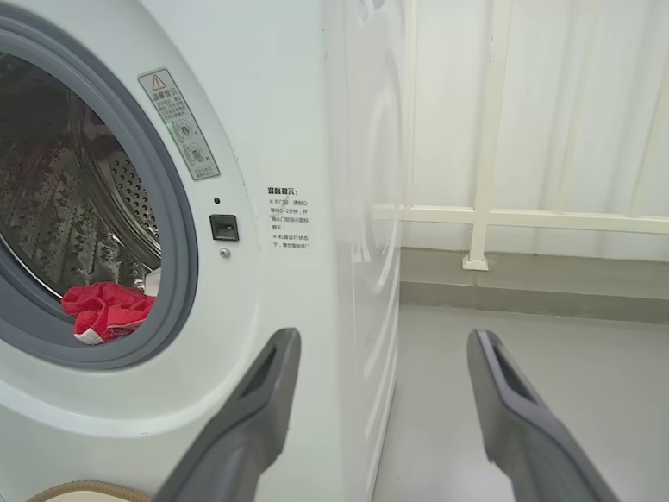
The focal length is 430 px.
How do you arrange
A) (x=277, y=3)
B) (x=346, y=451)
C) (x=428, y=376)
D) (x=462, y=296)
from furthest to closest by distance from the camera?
(x=462, y=296)
(x=428, y=376)
(x=346, y=451)
(x=277, y=3)

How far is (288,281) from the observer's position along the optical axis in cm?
33.2

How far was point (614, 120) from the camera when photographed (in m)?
0.999

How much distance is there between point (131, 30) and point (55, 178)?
45.6 centimetres

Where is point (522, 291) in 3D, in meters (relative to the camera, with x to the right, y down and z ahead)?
(0.479, 0.104, 1.036)

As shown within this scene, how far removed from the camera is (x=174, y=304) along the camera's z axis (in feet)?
1.284

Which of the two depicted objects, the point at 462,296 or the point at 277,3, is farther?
the point at 462,296

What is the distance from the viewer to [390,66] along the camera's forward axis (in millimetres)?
465

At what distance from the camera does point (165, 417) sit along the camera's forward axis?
1.468 ft

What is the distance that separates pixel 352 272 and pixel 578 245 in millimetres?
1064

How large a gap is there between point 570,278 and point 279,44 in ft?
3.486

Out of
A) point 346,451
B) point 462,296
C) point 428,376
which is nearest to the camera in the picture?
point 346,451

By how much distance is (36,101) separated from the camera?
1.933 ft

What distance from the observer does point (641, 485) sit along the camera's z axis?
1.894 ft

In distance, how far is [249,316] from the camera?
0.372 metres

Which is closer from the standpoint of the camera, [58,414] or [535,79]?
[58,414]

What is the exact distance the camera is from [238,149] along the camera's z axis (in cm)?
30.0

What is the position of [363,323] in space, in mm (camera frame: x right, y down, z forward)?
(29, 75, 430)

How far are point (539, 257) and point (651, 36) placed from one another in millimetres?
602

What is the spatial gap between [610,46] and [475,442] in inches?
37.26

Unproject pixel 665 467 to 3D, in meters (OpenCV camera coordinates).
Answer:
(0.524, 0.343, 0.598)

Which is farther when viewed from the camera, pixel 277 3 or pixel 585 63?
pixel 585 63

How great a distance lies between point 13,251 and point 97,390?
204 mm
